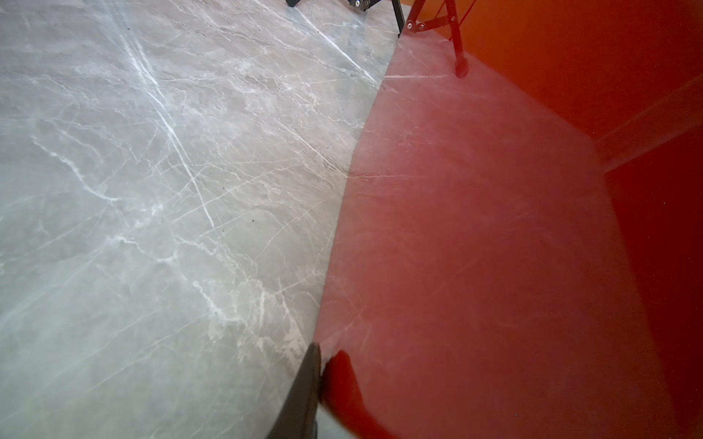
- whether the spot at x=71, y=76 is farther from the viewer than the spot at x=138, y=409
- Yes.
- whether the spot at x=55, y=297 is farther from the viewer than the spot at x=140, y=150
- No.
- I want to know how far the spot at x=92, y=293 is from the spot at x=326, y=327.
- Approx. 0.133 m.
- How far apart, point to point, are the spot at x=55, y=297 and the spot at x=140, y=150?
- Approx. 0.102 m.
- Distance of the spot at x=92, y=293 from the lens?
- Approx. 0.138 m.
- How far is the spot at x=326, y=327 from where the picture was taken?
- Approx. 0.151 m.
